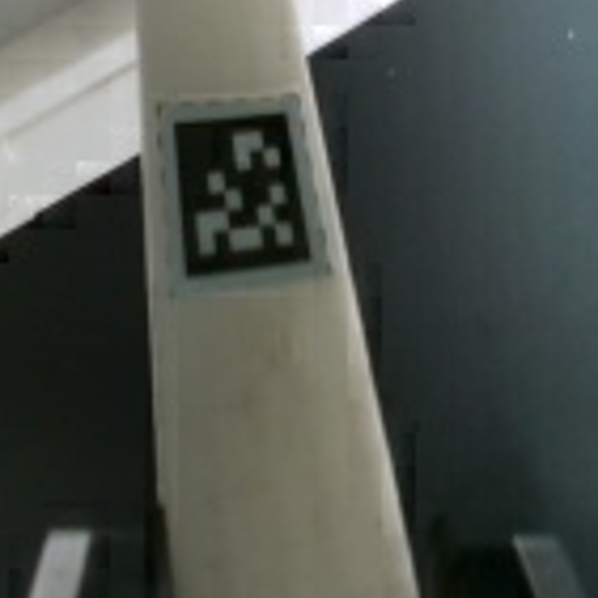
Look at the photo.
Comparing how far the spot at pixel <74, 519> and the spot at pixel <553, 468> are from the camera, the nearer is the spot at pixel <74, 519>.
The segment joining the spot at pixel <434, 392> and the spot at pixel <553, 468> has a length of 4.0 inches.
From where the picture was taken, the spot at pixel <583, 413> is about 16.7 inches away.
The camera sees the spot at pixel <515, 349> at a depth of 15.3 inches.
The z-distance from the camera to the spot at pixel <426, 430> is 15.8 inches.
